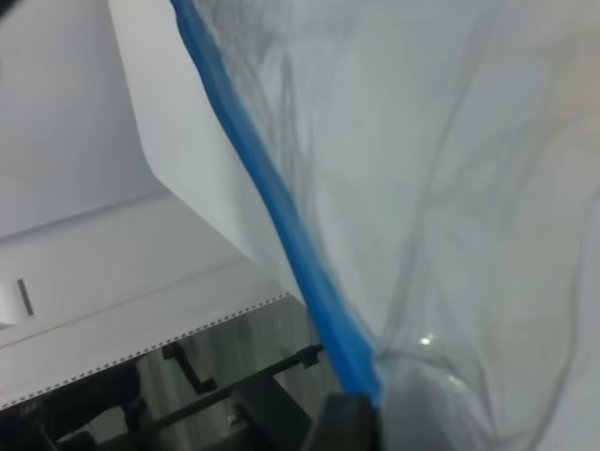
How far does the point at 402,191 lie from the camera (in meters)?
0.42

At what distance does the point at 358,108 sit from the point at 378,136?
18 millimetres

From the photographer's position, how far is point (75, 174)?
89.4 centimetres

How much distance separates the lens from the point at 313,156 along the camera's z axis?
1.508 ft

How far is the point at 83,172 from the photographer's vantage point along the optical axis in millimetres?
897

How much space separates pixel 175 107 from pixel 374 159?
304 millimetres

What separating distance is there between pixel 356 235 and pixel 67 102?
0.49 meters

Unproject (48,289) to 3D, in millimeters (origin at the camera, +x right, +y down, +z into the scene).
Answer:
(-374, 96, 1360)

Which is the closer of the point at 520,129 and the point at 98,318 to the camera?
the point at 520,129

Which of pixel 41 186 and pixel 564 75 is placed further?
pixel 41 186

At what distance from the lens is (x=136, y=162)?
91.9cm

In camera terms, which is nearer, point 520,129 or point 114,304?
point 520,129

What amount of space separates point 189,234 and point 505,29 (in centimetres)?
112.5

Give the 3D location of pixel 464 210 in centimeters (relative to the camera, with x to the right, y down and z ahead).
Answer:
(7.1, -0.6, 38.1)

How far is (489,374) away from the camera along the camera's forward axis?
0.39 metres

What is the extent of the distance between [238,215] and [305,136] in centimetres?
19.3

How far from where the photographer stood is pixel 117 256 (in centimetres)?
138.3

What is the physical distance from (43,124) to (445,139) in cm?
56.5

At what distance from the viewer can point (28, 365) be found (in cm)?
140.5

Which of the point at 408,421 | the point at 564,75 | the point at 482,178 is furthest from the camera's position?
the point at 482,178

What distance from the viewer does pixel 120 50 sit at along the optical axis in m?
0.79

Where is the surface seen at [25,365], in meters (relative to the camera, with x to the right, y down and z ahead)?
(-0.420, 0.216, 1.402)

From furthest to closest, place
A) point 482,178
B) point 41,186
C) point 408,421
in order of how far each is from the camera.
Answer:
1. point 41,186
2. point 482,178
3. point 408,421
